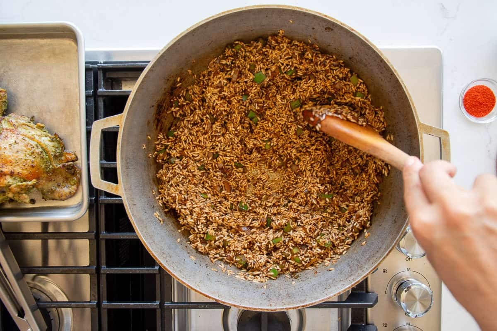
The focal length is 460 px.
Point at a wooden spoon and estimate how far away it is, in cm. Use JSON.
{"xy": [358, 137], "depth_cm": 55.2}
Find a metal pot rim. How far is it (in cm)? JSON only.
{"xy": [138, 84], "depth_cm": 54.3}
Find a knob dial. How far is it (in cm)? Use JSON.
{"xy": [413, 297], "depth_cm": 61.4}
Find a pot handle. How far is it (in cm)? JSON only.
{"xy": [97, 153], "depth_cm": 55.6}
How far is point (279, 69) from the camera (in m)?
0.62
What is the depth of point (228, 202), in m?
0.65
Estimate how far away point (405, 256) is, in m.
0.64
